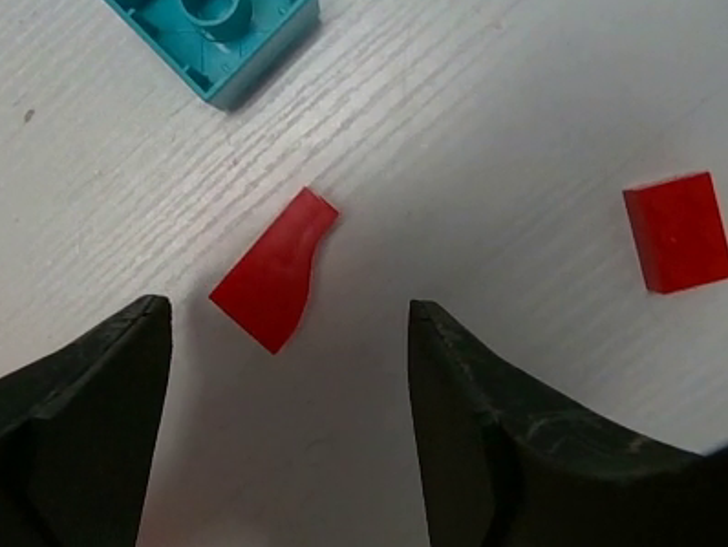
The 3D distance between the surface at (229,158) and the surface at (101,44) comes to 40 millimeters.
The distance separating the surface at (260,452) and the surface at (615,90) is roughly 117 millimeters.
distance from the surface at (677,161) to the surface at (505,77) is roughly 43 millimeters
